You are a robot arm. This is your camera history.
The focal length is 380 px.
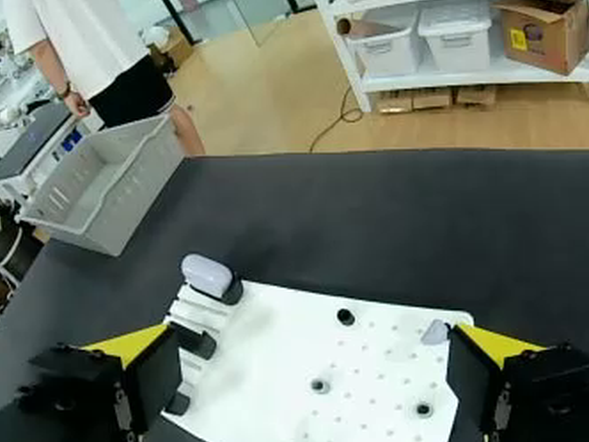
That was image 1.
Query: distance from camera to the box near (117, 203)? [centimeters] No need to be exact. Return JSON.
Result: {"result_cm": 50}
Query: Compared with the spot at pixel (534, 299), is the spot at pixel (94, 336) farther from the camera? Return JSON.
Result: {"result": true}
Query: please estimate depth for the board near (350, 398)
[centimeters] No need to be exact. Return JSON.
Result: {"result_cm": 25}
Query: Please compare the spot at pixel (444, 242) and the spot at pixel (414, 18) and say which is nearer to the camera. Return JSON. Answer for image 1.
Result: {"result": "spot at pixel (444, 242)"}
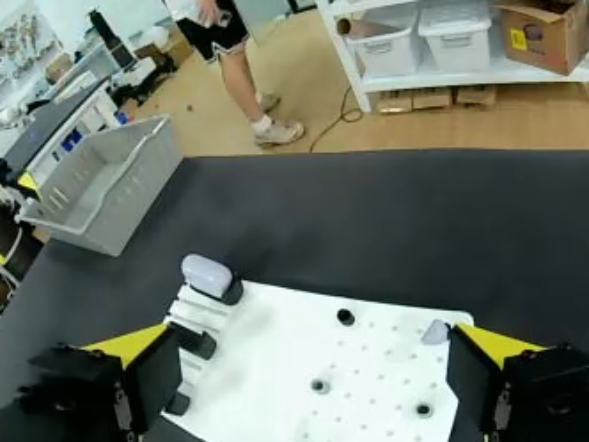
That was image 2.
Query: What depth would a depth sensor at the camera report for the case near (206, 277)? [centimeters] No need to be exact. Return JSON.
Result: {"result_cm": 33}
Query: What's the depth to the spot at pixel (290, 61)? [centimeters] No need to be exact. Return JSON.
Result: {"result_cm": 254}
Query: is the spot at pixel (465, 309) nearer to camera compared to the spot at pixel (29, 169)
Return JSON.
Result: {"result": true}
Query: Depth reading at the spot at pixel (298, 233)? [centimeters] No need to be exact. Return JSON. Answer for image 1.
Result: {"result_cm": 39}
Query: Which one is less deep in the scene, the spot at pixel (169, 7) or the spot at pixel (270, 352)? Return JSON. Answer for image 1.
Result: {"result": "spot at pixel (270, 352)"}
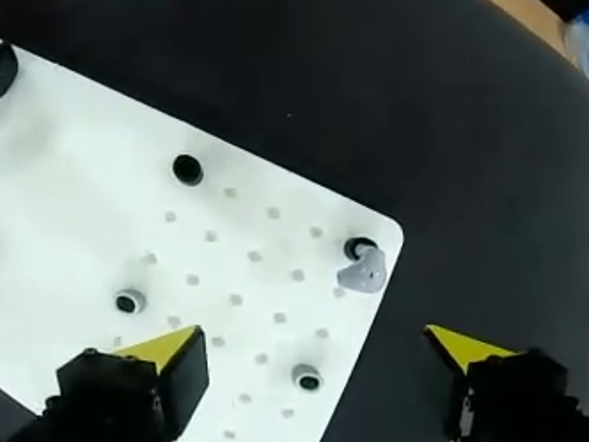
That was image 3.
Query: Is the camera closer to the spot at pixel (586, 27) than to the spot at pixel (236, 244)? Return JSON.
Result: {"result": false}
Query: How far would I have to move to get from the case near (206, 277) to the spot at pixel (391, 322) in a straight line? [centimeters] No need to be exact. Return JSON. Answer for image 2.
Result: {"result_cm": 16}
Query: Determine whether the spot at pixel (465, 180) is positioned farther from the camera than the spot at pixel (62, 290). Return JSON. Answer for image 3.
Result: {"result": true}
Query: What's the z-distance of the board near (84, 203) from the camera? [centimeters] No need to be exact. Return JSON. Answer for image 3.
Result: {"result_cm": 15}
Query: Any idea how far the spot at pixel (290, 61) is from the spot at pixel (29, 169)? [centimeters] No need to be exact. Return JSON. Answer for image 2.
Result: {"result_cm": 191}
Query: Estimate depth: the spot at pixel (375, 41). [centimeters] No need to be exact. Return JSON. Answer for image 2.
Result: {"result_cm": 144}
